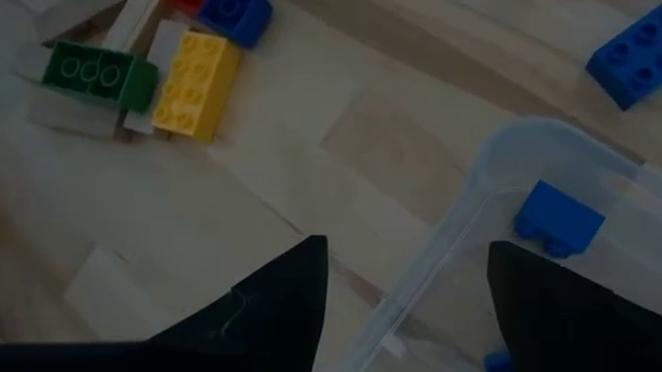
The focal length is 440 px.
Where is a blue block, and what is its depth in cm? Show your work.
Position in the image: (558, 219)
Opposite edges: (524, 204), (589, 242)
Span in the image = √((589 - 524)² + (242 - 204)²) = 75 px
Real span ≈ 3.2 cm
Depth = focal length × real span / span in the image = 440 × 3.2 / 75 = 18.8 cm
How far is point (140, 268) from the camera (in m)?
0.273
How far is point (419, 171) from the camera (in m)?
0.244
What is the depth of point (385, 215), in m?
0.244
